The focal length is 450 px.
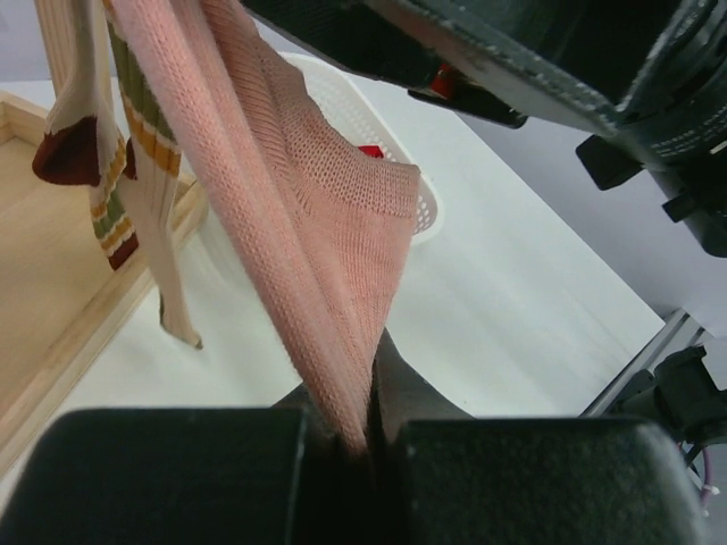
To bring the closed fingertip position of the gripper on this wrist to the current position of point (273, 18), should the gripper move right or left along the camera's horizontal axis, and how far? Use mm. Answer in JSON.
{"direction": "left", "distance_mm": 26}

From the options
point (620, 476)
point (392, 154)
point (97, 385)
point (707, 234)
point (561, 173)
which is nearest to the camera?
point (620, 476)

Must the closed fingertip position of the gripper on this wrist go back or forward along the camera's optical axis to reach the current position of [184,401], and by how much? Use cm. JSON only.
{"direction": "forward", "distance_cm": 23.8}

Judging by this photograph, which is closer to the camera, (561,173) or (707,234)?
(707,234)

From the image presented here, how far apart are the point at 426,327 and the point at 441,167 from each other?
324 millimetres

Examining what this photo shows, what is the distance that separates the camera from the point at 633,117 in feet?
0.478

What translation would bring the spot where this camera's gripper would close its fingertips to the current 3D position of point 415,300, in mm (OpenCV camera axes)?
(58, 13, 398)

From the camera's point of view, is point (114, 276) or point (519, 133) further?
point (519, 133)

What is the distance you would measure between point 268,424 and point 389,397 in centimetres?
5.3

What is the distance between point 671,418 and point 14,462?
1.981ft

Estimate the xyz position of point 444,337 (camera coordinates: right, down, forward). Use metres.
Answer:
(0.089, 0.075, 0.529)

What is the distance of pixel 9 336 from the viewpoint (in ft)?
1.196

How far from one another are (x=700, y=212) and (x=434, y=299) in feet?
1.266

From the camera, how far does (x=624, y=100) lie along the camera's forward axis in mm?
70

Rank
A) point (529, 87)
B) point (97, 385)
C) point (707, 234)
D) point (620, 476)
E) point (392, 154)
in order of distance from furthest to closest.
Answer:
1. point (392, 154)
2. point (97, 385)
3. point (707, 234)
4. point (529, 87)
5. point (620, 476)

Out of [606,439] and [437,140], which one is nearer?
[606,439]

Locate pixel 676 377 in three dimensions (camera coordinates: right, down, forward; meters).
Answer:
(0.322, 0.108, 0.461)

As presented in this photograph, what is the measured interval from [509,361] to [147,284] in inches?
16.25

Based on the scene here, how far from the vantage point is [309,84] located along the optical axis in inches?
25.64

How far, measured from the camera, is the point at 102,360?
1.257 ft

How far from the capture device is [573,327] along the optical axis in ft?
2.023

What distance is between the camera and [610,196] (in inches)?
29.95

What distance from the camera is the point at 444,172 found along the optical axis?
736 millimetres

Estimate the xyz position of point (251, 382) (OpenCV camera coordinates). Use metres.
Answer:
(-0.111, 0.102, 0.419)

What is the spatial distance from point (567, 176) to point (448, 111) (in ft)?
0.839

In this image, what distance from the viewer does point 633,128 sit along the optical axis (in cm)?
15.2

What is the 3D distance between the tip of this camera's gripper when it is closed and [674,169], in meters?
0.143
